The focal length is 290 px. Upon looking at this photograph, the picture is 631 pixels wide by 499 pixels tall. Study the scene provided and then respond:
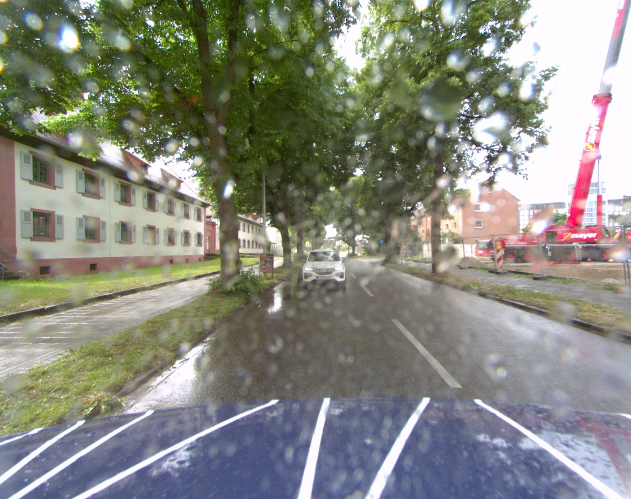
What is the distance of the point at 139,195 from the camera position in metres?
24.5

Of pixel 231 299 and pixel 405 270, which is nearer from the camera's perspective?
pixel 231 299

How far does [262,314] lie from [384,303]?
3460mm

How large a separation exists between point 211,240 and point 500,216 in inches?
1771

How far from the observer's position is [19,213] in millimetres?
15220

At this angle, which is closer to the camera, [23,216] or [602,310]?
[602,310]

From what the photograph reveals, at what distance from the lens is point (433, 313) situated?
716cm

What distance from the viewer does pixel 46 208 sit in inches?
655

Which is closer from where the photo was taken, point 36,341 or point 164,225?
point 36,341

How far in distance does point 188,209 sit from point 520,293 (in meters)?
31.9

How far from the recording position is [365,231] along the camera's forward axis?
61139 mm

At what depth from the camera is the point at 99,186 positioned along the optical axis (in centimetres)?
2026

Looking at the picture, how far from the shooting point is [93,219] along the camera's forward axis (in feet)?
65.1

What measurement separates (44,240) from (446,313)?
66.5 ft

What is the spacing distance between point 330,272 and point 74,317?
23.6 feet

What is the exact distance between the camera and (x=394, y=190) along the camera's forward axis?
77.4 feet

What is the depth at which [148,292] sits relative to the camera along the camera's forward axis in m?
10.6

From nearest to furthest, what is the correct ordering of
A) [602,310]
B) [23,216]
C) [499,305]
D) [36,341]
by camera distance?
[36,341] < [602,310] < [499,305] < [23,216]

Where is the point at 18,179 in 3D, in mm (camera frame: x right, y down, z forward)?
(-14591, -3451, 15190)

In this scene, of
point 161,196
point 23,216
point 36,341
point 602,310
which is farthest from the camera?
point 161,196

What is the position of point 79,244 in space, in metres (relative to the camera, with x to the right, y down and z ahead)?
(-14.40, -0.27, 18.66)

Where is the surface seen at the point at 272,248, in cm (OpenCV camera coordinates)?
(-1114, -13, 7798)

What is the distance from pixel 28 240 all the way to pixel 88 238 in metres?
4.01
